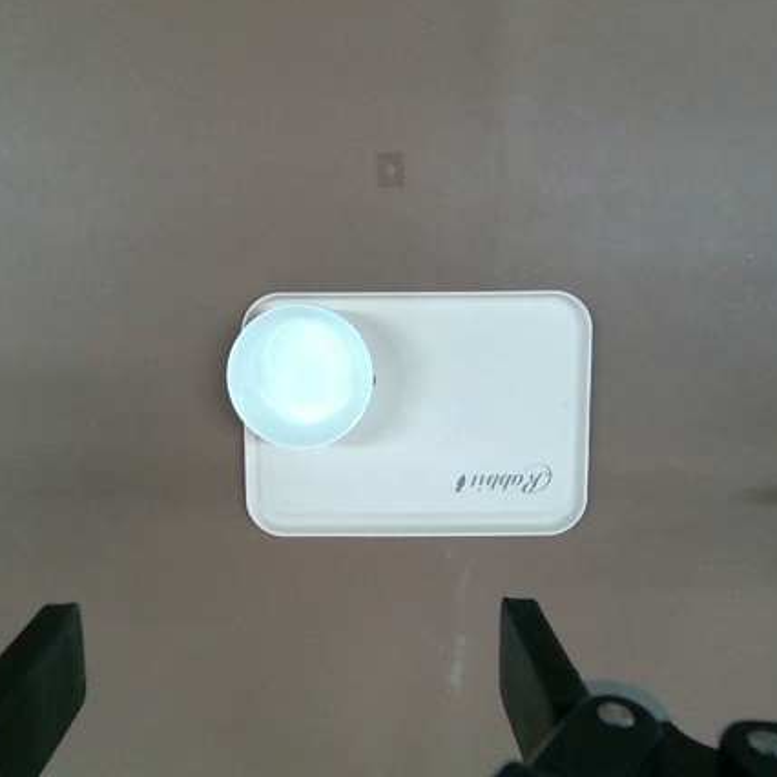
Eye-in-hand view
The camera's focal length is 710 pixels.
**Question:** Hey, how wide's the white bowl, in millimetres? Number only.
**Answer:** 121

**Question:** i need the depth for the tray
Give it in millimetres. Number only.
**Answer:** 636

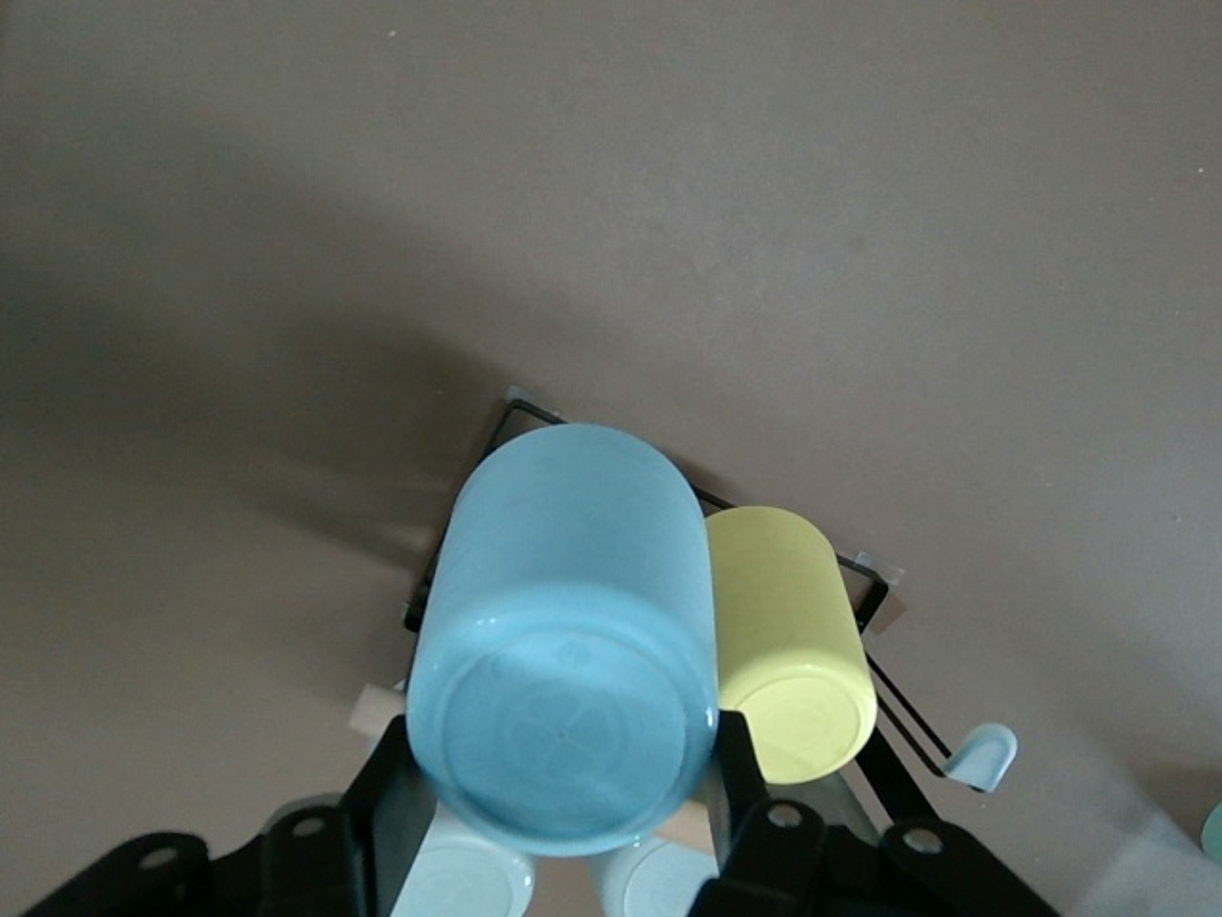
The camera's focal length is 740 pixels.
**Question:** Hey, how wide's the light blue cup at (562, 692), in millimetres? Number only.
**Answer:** 55

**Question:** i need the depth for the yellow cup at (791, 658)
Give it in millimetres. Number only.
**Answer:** 237

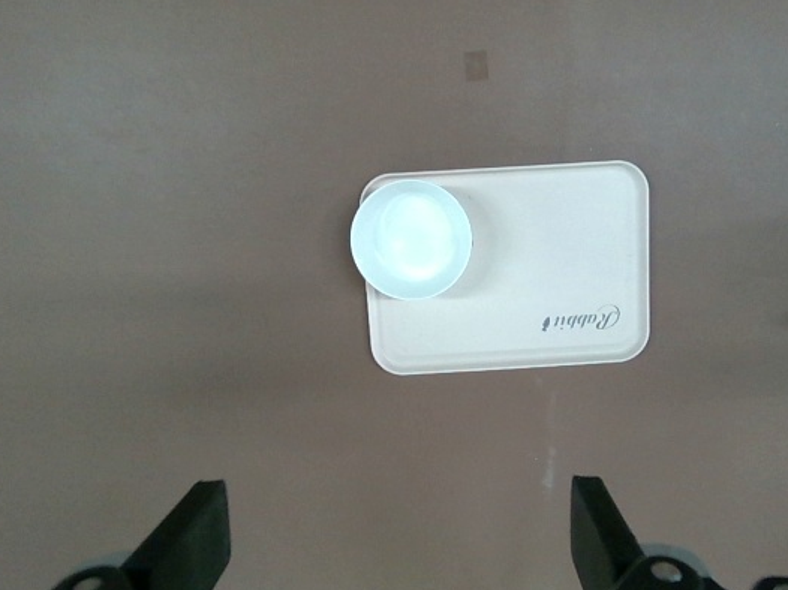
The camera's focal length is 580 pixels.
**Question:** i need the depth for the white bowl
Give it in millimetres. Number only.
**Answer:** 606

